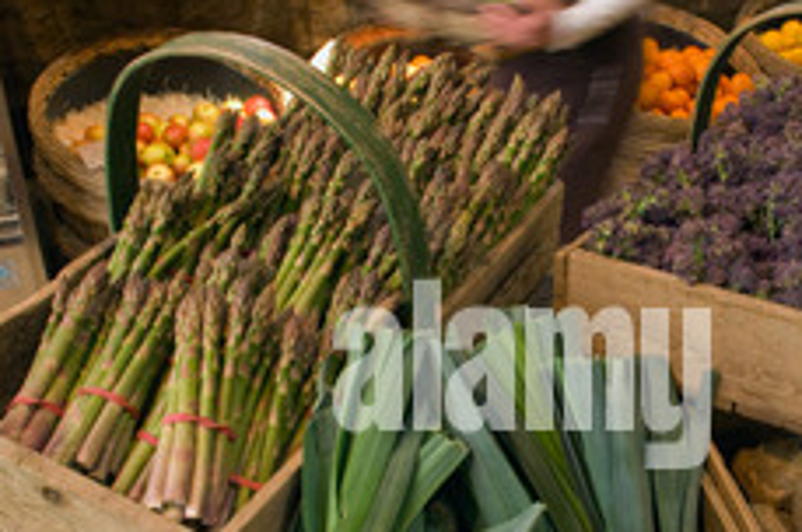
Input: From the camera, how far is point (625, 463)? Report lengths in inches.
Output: The camera is 46.1 in from point (625, 463).
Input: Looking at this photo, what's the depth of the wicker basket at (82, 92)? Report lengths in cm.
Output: It's roughly 254.0 cm from the lens.
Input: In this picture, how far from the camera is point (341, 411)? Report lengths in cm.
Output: 112.3 cm.
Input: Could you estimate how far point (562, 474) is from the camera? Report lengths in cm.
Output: The depth is 118.3 cm.
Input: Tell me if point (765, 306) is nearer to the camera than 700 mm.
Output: no
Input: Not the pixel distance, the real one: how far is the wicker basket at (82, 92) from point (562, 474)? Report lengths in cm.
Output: Close to 163.7 cm.
